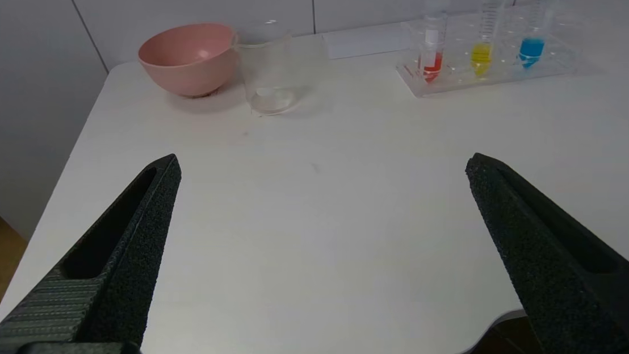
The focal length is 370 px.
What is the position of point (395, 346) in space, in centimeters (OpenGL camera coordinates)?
(6.3, -13.2, -28.8)

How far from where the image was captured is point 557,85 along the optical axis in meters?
0.511

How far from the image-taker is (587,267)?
0.081 m

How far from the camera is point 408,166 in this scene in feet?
1.388

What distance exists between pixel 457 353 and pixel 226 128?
14.42 inches

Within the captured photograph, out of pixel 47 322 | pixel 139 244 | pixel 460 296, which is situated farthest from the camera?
pixel 460 296

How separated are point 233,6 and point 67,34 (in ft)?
0.971

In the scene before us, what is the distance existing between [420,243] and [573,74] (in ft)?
1.236

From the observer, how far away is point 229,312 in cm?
31.4

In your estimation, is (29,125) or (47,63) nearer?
(47,63)

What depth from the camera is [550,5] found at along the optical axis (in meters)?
0.483

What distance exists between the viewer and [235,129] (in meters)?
0.488

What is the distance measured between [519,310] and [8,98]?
0.884m

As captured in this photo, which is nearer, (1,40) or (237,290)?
(237,290)

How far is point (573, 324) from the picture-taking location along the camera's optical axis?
7.6cm

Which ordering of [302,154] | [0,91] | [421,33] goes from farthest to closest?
[0,91], [421,33], [302,154]

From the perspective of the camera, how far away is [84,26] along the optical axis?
613mm

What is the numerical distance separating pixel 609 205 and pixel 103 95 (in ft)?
2.226

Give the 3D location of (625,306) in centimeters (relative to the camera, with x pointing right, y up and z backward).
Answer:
(5.6, -2.4, -6.9)

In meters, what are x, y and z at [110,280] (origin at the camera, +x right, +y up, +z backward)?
(-0.041, -0.021, -0.072)

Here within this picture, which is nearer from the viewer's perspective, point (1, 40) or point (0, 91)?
point (1, 40)

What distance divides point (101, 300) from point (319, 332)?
256 millimetres

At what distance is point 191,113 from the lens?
52.1 cm
